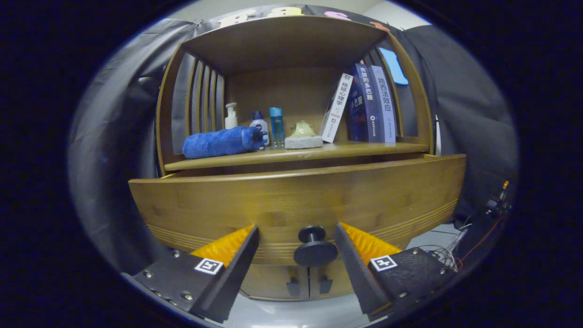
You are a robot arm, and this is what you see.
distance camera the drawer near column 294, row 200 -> 0.141 m
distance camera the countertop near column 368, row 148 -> 0.225 m
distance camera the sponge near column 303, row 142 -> 0.277 m
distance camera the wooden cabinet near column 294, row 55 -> 0.404 m
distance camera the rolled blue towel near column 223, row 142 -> 0.274 m
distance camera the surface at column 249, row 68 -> 0.472 m
